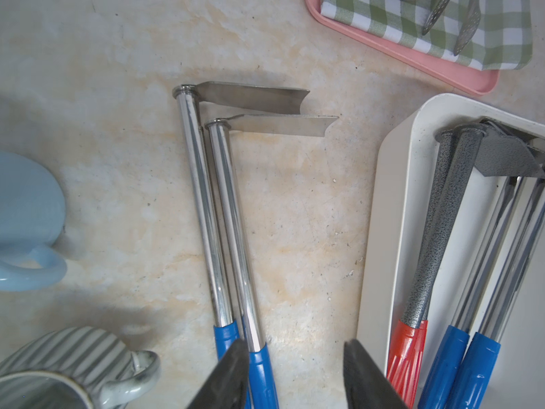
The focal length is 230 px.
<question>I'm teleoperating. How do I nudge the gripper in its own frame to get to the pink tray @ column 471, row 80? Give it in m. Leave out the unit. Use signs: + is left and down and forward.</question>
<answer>-0.274, -0.098, +0.323</answer>
